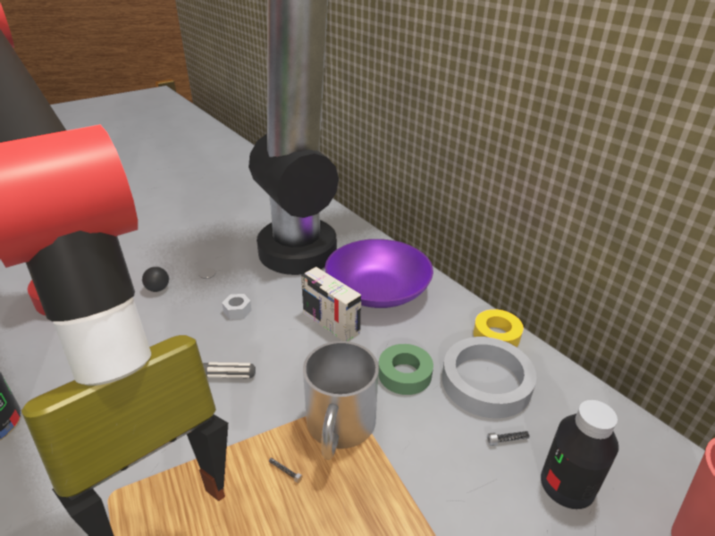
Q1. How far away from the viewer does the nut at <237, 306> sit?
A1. Close to 67.4 cm.

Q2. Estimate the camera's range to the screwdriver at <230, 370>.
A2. The screwdriver at <230, 370> sits about 58.5 cm away.

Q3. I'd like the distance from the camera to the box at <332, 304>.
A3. 63.0 cm from the camera.

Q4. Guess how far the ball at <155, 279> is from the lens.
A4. It's about 70.3 cm away.

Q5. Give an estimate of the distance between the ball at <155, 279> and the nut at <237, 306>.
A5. Approximately 12.6 cm.

